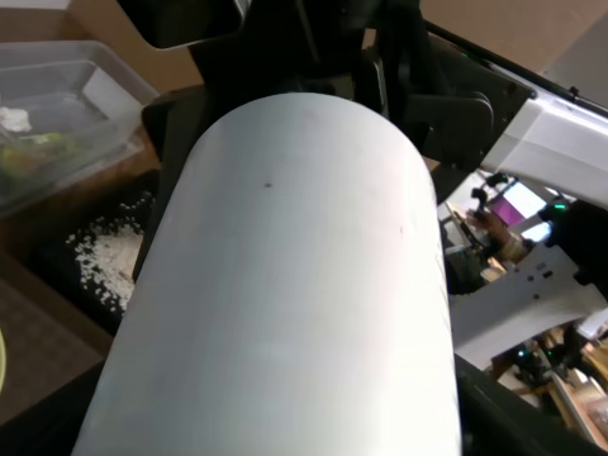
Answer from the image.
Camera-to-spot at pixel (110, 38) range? About 0.846 meters
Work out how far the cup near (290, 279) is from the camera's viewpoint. About 0.065 meters
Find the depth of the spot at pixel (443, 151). About 0.235 meters
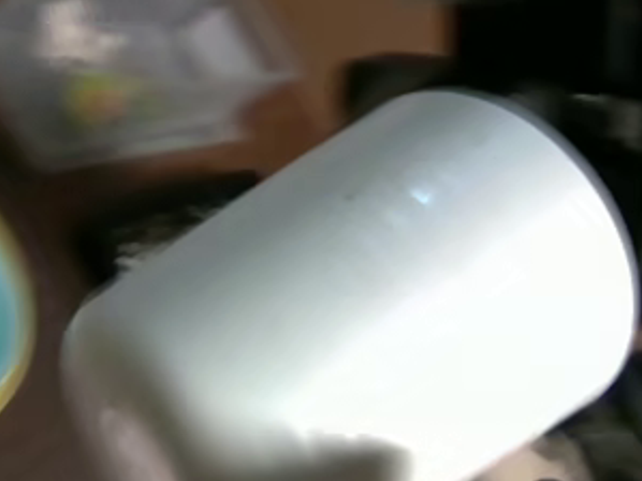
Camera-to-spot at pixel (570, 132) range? About 0.196 meters
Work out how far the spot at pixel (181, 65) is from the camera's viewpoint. About 0.729 meters
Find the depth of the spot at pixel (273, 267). About 0.117 meters
